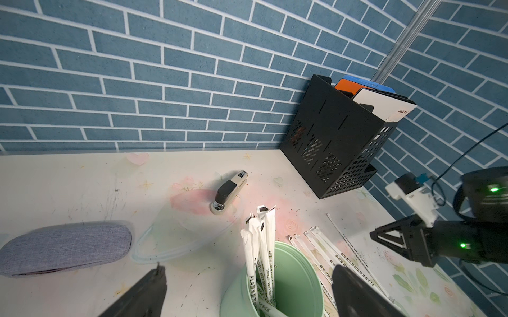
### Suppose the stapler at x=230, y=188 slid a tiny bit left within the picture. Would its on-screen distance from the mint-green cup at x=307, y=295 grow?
yes

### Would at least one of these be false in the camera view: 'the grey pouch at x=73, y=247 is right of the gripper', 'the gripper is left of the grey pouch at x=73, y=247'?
yes

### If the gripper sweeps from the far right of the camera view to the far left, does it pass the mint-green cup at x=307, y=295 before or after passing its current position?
before

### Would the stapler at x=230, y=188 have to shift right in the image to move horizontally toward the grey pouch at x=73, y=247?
no

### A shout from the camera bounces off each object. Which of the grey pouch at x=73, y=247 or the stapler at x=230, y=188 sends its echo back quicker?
the grey pouch

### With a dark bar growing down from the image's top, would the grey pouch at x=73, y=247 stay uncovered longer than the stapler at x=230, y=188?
yes

